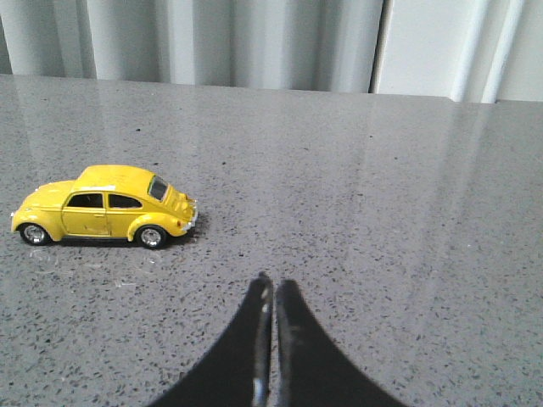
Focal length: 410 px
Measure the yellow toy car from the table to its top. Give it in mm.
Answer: I'd say 37 millimetres.
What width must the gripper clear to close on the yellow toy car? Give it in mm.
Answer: About 46 millimetres across.
